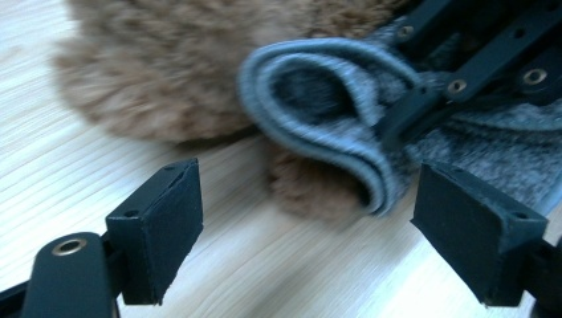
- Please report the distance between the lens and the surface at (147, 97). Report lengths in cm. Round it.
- 13 cm, roughly.
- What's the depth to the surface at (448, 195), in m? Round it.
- 0.08 m, roughly.
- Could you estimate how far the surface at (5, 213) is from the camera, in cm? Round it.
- It's roughly 15 cm from the lens.
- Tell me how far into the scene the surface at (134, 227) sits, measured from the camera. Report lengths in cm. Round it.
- About 7 cm.
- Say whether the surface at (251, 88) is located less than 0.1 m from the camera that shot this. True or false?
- False
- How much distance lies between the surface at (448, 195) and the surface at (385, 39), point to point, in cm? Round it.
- Roughly 9 cm.
